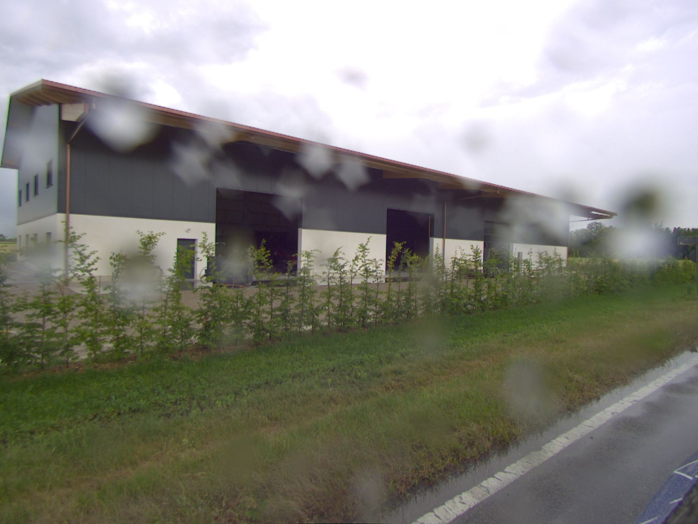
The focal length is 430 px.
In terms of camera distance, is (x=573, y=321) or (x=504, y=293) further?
(x=504, y=293)

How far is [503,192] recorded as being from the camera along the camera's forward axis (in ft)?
133

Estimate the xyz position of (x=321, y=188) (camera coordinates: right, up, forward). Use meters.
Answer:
(-1.84, 4.76, 29.10)

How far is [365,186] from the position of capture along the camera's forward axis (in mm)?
31741

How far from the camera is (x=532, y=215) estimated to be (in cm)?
4903

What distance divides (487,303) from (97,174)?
60.0 feet

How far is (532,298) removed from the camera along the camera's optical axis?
14.6 metres

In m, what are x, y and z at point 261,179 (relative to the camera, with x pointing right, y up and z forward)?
(-5.26, 4.80, 25.97)

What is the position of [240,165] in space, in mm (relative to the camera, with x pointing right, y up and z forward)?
(-6327, 5404, 24993)

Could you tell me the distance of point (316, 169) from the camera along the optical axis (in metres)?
28.8

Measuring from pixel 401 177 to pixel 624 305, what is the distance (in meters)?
20.7

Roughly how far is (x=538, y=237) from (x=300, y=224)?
109ft

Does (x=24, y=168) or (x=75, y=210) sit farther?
(x=24, y=168)

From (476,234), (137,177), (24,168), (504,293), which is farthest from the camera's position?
(476,234)

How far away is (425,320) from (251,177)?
1794cm

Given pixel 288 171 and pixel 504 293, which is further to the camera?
pixel 288 171

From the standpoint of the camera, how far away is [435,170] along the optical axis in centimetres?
2890

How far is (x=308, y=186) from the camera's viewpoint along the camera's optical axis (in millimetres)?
28353

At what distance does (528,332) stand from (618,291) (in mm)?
11943

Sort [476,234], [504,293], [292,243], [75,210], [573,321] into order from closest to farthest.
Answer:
[573,321], [504,293], [75,210], [476,234], [292,243]

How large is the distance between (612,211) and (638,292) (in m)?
37.1

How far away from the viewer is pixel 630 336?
7.57m

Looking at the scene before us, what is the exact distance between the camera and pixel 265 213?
5106 centimetres
